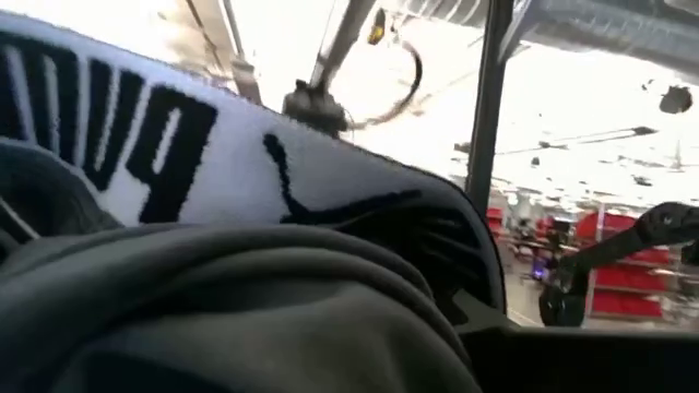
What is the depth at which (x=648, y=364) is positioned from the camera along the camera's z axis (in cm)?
3.6

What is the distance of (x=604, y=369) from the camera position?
1.41 inches

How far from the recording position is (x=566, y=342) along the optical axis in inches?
1.42

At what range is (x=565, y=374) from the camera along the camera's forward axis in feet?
0.119

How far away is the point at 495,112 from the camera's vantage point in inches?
22.41

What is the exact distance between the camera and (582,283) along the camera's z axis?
1.989ft

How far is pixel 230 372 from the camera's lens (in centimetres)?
3.6

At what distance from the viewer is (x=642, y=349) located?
0.035m
